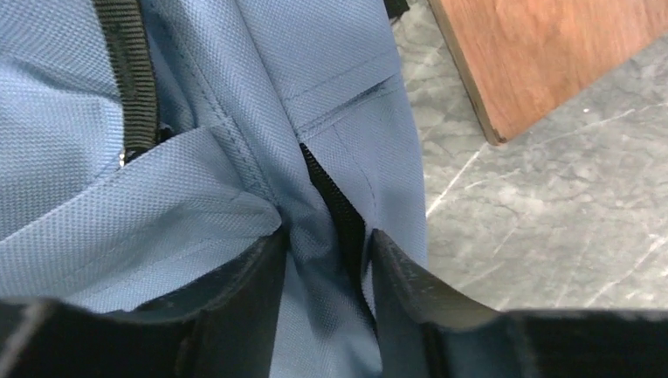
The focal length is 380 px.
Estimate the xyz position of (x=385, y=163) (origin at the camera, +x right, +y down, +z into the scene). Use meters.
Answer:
(0.024, -0.011, 0.171)

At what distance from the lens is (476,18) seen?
0.714ft

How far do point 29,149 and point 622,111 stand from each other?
36.6 cm

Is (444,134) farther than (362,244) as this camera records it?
Yes

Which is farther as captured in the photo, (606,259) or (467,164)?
(606,259)

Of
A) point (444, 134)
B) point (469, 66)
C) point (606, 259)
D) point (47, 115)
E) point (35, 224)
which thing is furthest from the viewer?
point (606, 259)

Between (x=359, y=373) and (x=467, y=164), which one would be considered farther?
(x=467, y=164)

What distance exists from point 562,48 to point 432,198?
0.128 m

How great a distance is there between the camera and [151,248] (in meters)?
0.143

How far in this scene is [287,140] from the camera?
0.140 m

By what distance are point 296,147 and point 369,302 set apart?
0.261 feet

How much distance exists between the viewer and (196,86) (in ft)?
0.445

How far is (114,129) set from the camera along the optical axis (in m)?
0.138

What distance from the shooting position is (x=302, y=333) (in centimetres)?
16.8

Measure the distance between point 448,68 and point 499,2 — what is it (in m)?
0.046

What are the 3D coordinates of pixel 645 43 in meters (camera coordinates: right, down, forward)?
(0.215, -0.100, 0.252)

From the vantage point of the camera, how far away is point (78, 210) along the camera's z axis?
11.5 cm

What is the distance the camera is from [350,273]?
0.168 m

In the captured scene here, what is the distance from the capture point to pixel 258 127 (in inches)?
5.30

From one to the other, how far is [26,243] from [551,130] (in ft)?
0.999

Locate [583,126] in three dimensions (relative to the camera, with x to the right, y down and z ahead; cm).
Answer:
(19.0, -4.8, 27.9)

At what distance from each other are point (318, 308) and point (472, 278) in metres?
0.184

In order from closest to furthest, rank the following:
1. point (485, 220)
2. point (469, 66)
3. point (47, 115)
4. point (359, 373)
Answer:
point (47, 115), point (359, 373), point (469, 66), point (485, 220)
